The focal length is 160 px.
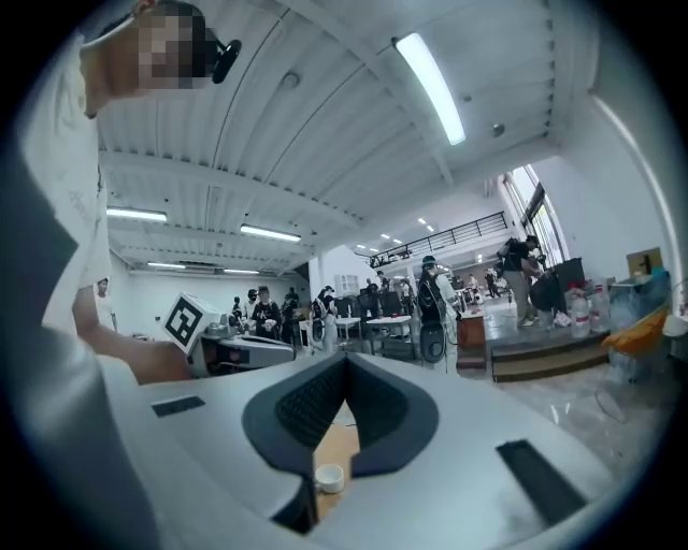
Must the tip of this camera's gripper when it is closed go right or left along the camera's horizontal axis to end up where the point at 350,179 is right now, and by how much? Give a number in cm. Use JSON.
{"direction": "right", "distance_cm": 12.5}

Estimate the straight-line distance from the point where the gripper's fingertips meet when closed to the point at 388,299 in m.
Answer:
3.59

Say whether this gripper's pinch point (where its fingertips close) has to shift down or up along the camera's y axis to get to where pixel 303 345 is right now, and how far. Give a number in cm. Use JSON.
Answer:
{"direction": "down", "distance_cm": 210.9}

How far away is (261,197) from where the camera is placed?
2045 millimetres

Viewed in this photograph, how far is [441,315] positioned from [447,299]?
20.7 centimetres

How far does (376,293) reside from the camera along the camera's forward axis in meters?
3.76

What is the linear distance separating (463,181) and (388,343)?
10.805 feet

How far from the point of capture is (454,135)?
1184 millimetres

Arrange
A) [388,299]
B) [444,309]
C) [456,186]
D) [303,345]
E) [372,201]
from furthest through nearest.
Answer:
[303,345]
[388,299]
[372,201]
[456,186]
[444,309]

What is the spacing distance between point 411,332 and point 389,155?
9.598 feet

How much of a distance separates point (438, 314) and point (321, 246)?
3.53 meters

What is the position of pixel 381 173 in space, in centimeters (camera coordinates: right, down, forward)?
(58.0, -142.8, 224.0)

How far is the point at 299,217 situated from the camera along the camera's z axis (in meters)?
3.15

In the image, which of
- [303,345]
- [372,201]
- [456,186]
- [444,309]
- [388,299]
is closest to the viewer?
[444,309]

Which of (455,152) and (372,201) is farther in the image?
(372,201)

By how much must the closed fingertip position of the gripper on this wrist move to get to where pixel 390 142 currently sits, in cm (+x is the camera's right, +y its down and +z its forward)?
(60.0, -160.6, 157.0)

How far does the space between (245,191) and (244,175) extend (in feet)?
0.77

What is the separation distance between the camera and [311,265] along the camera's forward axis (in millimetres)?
4664

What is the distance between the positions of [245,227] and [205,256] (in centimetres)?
251.6

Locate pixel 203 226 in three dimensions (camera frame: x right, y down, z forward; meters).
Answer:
(-2.908, -0.835, 2.675)

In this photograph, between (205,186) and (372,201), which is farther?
(372,201)

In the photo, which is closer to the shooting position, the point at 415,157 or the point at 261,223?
the point at 415,157

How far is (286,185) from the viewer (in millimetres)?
2213

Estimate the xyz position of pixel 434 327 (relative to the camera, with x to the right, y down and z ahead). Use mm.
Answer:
(1003, 670, 1562)

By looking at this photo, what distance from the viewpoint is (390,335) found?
3.03 meters

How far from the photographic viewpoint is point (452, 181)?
216.3 cm

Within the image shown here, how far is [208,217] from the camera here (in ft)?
8.11
